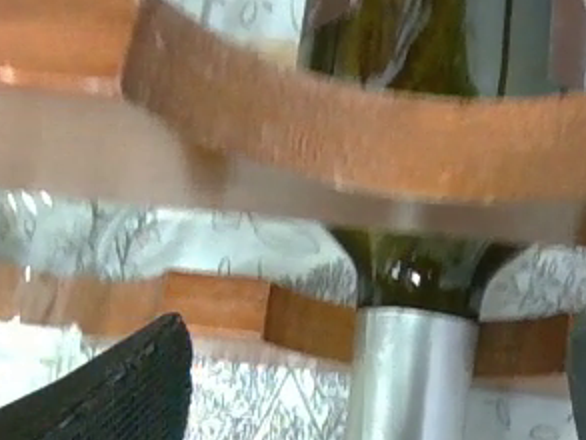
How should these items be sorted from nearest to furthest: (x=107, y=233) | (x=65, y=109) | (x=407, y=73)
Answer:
(x=65, y=109) → (x=407, y=73) → (x=107, y=233)

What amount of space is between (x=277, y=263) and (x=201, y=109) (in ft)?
0.477

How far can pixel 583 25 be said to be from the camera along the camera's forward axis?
20.3 centimetres

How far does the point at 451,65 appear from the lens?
0.192m

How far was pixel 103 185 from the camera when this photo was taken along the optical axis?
0.425 feet

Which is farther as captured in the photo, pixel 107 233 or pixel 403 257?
pixel 107 233

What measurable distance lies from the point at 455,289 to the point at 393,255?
0.053ft

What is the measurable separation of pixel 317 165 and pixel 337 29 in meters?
0.091

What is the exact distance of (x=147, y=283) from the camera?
0.220 metres

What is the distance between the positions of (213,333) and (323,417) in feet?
0.158

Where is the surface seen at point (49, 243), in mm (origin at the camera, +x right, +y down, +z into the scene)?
(-62, 6, 230)

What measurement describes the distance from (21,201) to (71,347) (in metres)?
0.039

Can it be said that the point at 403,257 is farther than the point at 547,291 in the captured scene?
No

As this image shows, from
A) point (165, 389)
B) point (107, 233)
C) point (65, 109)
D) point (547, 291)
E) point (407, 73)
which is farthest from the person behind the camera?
point (107, 233)

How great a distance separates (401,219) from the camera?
125 millimetres

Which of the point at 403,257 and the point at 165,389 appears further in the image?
the point at 403,257

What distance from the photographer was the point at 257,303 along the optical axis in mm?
205

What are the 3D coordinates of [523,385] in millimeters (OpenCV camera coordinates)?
(59, 42, 214)

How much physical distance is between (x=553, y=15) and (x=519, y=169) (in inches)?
3.81

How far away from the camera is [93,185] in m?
0.130

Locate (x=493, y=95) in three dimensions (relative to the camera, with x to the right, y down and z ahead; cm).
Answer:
(4.5, -2.8, 19.1)

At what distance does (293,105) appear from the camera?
0.118m

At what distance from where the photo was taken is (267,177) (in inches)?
4.62
